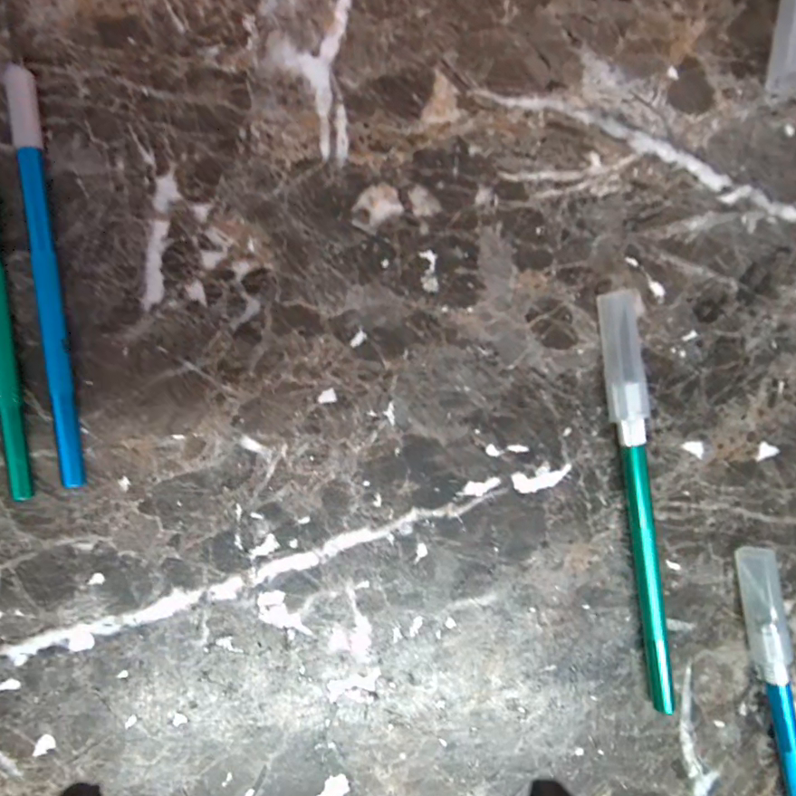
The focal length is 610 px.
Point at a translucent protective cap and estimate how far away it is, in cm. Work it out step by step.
Location: (755, 562)
Edge pixels: (753, 547), (776, 684)
Span in pixels = sqrt((776 - 753)^2 + (684 - 547)^2) = 139 px
Real span: about 5.0 cm
Distance from the camera = focal length * real span / span in pixels = 610 * 5.0 / 139 = 21.9 cm
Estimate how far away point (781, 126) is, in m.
0.21
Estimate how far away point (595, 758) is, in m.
0.23
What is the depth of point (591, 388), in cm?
21.1
